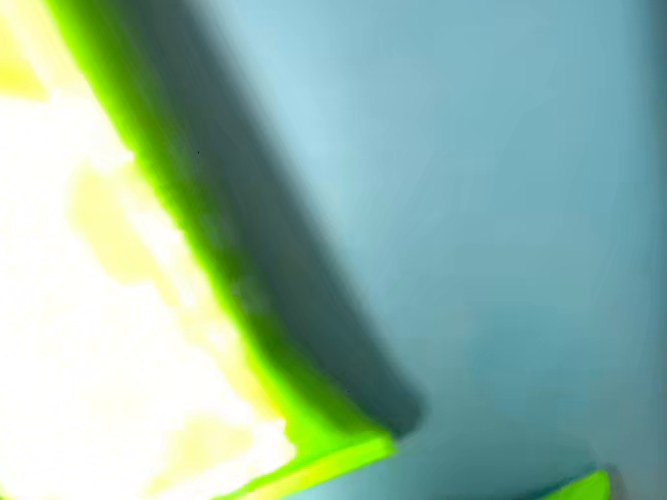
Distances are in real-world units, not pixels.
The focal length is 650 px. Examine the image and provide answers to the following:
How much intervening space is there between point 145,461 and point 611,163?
0.063 m

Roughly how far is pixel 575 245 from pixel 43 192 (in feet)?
0.192

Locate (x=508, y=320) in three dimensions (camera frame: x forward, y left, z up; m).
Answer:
(0.082, -0.023, -0.009)

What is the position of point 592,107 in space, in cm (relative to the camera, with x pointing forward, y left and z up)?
(7.4, -3.1, 1.6)

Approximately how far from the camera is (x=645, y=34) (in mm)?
72

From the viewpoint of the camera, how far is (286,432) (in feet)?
0.248

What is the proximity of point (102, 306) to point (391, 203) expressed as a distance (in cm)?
3.2

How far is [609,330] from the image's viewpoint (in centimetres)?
8.1

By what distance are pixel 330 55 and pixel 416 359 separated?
0.036m

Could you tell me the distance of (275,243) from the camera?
0.081 meters

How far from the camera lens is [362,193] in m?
0.079

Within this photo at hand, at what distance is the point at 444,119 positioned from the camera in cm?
7.6

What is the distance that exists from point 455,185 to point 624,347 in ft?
0.103

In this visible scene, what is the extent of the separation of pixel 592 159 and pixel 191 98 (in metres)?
0.047

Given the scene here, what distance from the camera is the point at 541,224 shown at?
78 mm

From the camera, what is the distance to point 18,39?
0.223 feet

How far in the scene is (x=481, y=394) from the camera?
8.4 centimetres

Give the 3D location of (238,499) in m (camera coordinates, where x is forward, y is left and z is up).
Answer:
(0.077, 0.010, -0.026)
